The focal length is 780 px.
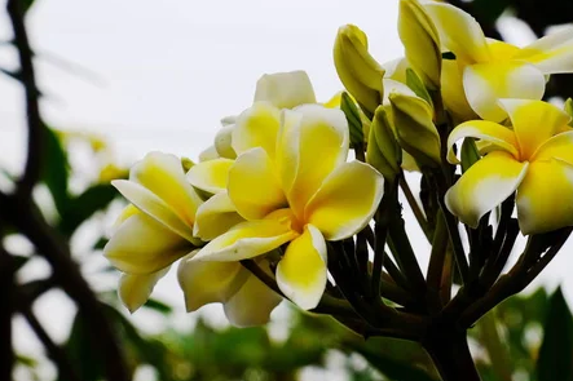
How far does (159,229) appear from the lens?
0.29 metres

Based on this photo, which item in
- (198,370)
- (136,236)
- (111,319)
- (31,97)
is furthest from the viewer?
(198,370)

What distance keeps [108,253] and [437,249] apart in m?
0.12

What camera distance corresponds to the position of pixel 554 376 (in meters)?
0.48

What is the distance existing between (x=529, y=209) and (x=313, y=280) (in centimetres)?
7

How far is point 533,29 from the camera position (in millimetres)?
730

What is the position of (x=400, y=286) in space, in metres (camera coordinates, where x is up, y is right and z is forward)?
(-0.03, 0.04, 0.27)

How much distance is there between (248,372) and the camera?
1.38m

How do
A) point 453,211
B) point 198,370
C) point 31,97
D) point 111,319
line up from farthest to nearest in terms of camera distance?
point 198,370 > point 111,319 > point 31,97 > point 453,211

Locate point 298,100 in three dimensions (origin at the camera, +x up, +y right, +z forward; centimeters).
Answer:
(4, 0, 32)

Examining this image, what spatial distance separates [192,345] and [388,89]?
1.15 meters

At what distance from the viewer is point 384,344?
34.7 inches

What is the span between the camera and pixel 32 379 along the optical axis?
4.61 ft

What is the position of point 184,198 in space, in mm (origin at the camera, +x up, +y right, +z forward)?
(-3, -38, 295)

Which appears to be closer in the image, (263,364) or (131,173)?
(131,173)

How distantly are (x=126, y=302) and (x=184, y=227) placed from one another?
1.7 inches

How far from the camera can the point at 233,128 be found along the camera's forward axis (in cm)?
29

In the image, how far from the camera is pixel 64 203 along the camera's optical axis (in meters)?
0.96

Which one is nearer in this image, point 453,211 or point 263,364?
point 453,211

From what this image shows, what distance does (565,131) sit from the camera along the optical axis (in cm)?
26

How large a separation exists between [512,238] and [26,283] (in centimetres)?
74

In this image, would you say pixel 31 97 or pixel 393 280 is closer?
pixel 393 280

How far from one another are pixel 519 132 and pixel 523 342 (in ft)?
2.97
